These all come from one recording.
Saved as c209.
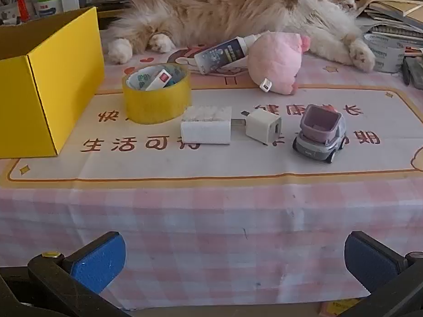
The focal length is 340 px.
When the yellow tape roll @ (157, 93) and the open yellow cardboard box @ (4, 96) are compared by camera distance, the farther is the yellow tape roll.
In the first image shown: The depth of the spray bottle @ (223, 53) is 47 centimetres.
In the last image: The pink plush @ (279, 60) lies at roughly 41 centimetres from the camera.
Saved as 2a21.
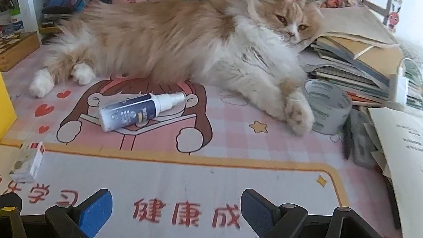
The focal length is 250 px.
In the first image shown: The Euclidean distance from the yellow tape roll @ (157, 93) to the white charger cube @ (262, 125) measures 12 centimetres.
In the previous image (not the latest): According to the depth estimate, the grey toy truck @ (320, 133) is 31 centimetres from the camera.
